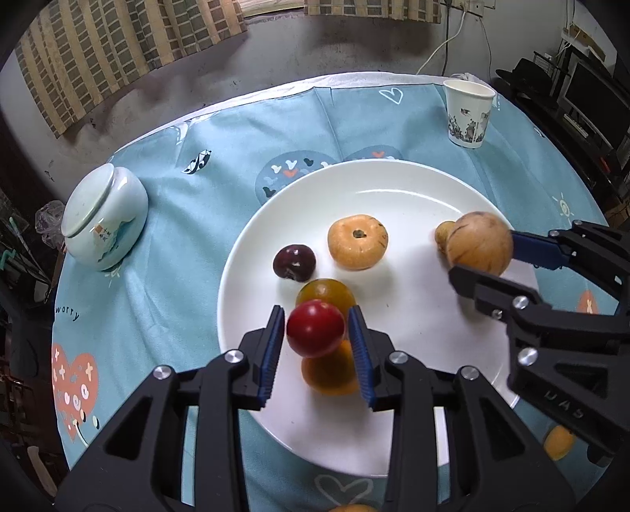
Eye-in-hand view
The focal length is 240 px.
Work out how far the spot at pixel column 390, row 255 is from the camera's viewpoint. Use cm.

19.3 cm

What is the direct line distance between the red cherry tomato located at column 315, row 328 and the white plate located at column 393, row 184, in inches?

6.4 in

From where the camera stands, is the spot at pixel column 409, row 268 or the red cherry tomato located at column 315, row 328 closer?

The red cherry tomato located at column 315, row 328

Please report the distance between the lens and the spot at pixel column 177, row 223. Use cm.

23.9 cm

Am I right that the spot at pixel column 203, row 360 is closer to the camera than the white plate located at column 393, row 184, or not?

Yes

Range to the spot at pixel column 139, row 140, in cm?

36.4 cm

